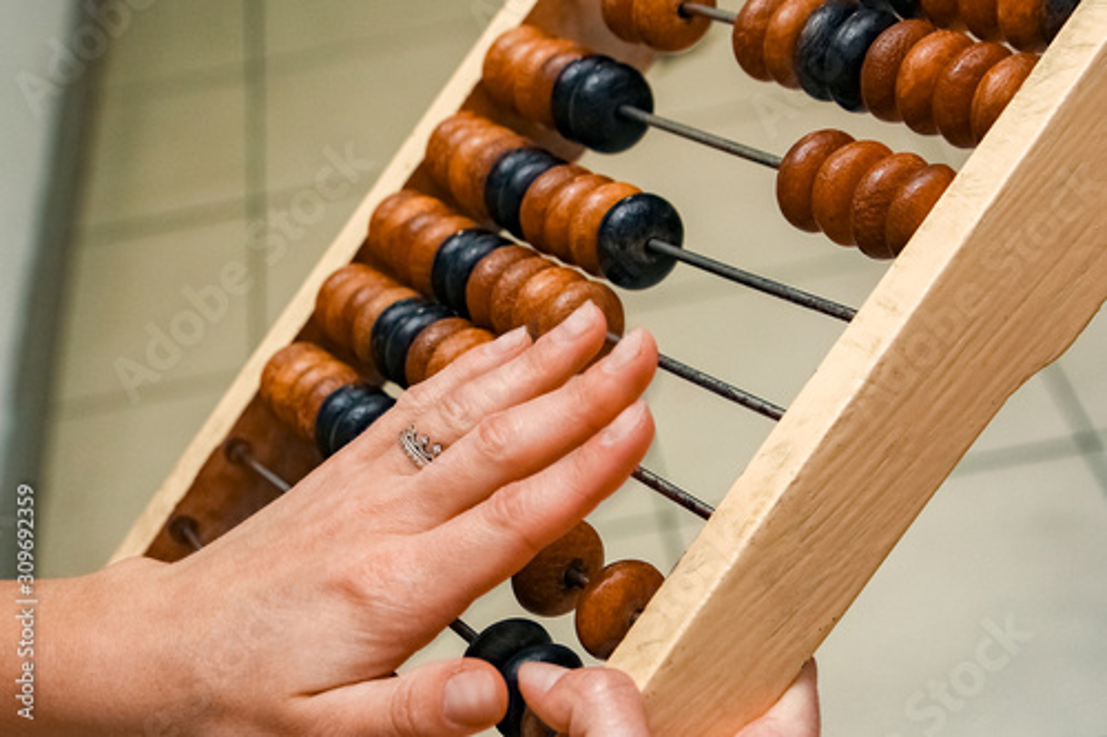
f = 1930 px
Q: If you measured the black bead located at (853, 54) with a tape, what would you get along its longest side? Answer in a sentence.
A: It's about 1.0 inches long.
Q: Okay, and how long is the brown wooden bead located at (880, 202)? Tell me briefly.
A: close to 1.1 inches
Q: What's the depth of the brown wooden bead located at (880, 202) in this frame? Answer in a sentence.
A: I'd estimate 19.5 inches.
